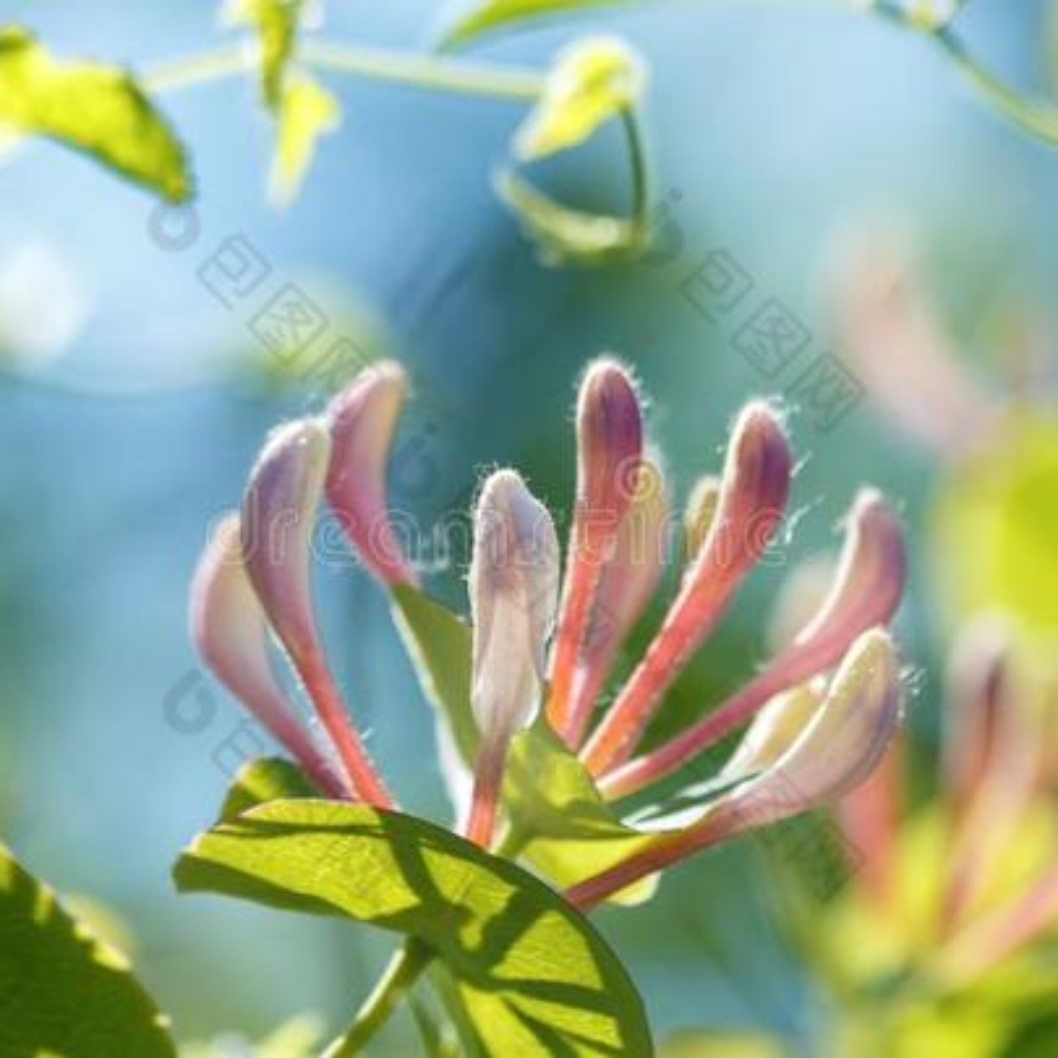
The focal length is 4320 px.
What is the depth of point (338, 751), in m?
0.359
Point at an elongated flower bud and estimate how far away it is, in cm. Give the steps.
Location: (288, 578)
Edge pixels: (270, 437), (361, 798)
Apparent span = sqrt((361 - 270)**2 + (798 - 437)**2) = 372 px
Real span ~ 3.0 cm
Depth = focal length * real span / apparent span = 4320 * 3.0 / 372 = 34.8 cm
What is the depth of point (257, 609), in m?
0.366
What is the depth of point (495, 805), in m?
0.347
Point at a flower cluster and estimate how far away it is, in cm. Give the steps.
Location: (573, 615)
Edge pixels: (207, 547), (897, 677)
Apparent span = sqrt((897 - 207)**2 + (677 - 547)**2) = 702 px
Real span ~ 5.8 cm
Depth = focal length * real span / apparent span = 4320 * 5.8 / 702 = 35.7 cm
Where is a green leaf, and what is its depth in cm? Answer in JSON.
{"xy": [74, 108], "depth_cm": 38.9}
